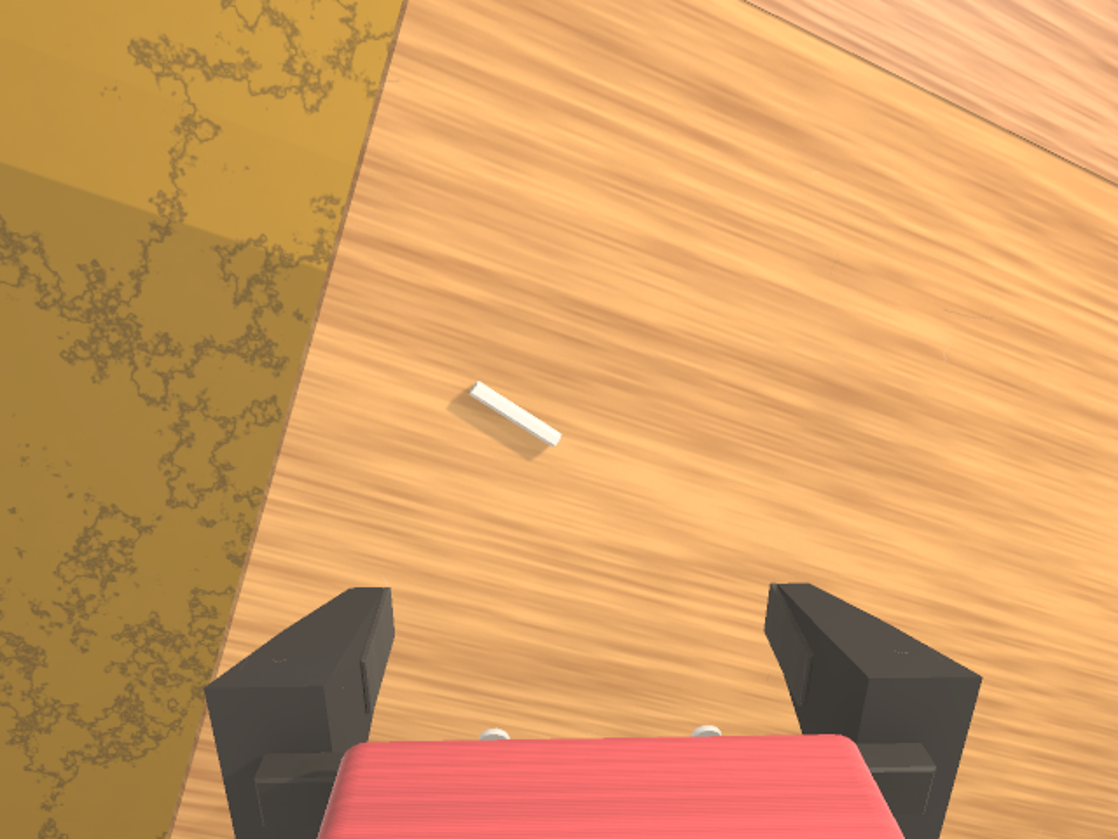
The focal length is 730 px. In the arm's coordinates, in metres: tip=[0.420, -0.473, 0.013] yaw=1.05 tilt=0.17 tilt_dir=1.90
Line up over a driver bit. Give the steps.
Driver bit: at (514, 413)
Where the gripper would land: (531, 464)
Gap right in the picture ~ -0.006 m
Gap up in the picture ~ 0.021 m
Picture right, in the arm's axes = (cos(yaw), sin(yaw)) = (cos(1.05), sin(1.05)) = (0.498, 0.867)
Picture up, in the arm's axes = (-sin(yaw), cos(yaw)) = (-0.867, 0.498)
Move = gap right * picture right + gap up * picture up = -0.006 * (0.498, 0.867) + 0.021 * (-0.867, 0.498) = (-0.021, 0.005) m
Target = tip + move = (0.420, -0.473) + (-0.021, 0.005) = (0.399, -0.468) m
Distance to move = sqrt((-0.021)**2 + 0.005**2) = 0.022 m
Lined up to begin with (within 0.02 m)? 0.022 >= 0.02, so no
